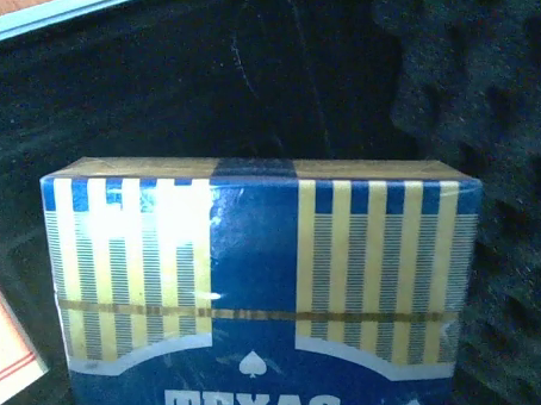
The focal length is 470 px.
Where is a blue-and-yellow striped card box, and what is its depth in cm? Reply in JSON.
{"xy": [257, 310], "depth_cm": 6.7}
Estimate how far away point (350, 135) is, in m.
0.163
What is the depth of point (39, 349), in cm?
13.2
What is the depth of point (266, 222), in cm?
6.3
